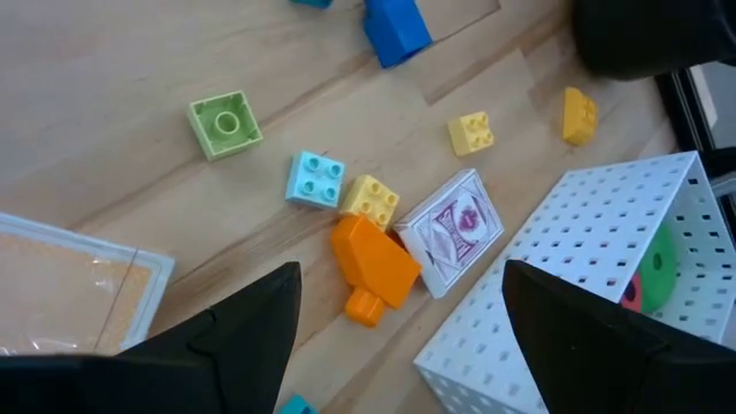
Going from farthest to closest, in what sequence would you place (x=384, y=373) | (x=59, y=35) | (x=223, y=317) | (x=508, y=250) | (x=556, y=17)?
1. (x=556, y=17)
2. (x=508, y=250)
3. (x=384, y=373)
4. (x=59, y=35)
5. (x=223, y=317)

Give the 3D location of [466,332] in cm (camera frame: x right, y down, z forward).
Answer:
(7.4, 9.5, 29.0)

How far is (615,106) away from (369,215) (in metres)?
0.426

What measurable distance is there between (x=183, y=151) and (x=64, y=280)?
9.1 cm

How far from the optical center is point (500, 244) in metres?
0.360

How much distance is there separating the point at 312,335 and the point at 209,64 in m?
0.191

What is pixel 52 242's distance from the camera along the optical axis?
0.177 metres

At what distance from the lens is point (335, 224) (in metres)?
0.273

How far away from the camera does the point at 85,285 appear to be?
182 mm

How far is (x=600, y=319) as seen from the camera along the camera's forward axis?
0.228ft

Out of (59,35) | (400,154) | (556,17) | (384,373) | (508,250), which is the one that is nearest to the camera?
(59,35)

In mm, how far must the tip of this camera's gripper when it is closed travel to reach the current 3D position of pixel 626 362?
58

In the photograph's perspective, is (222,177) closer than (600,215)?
Yes

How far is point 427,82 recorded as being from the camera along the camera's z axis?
32.8cm

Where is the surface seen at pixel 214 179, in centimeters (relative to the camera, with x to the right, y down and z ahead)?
(-9.8, -1.9, 23.3)

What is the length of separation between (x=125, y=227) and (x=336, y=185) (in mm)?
126

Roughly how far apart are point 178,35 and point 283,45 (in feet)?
0.220

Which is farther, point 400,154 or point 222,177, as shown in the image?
point 400,154

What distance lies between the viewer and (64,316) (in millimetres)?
177

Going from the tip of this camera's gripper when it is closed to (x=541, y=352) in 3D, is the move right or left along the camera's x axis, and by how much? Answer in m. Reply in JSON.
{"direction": "right", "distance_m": 0.030}

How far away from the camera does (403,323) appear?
29.7 centimetres

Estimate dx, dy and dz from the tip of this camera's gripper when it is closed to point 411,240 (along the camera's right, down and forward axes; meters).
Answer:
(0.020, 0.004, 0.174)

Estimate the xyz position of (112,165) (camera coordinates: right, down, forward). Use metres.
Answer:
(-0.144, -0.025, 0.206)

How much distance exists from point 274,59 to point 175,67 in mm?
64

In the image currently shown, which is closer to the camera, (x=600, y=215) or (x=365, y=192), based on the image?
(x=365, y=192)

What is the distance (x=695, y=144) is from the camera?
58.1cm

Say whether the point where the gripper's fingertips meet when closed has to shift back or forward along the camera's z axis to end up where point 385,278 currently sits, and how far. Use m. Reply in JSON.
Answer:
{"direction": "forward", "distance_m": 0.147}
